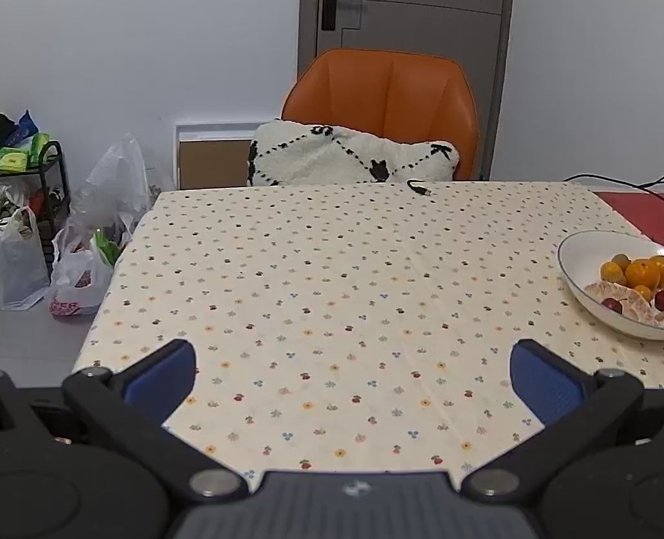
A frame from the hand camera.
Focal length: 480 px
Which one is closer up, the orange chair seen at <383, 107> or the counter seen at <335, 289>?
The counter sits closer.
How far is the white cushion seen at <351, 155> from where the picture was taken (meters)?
It's 1.058 meters away.
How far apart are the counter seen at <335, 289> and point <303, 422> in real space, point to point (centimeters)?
Looks like 17.7 centimeters.
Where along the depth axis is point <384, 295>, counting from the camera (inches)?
Point <384, 295> sits about 19.0 inches away.
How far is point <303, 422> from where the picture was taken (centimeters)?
Maybe 33.9 centimeters.
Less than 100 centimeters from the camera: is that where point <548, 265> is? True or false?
True
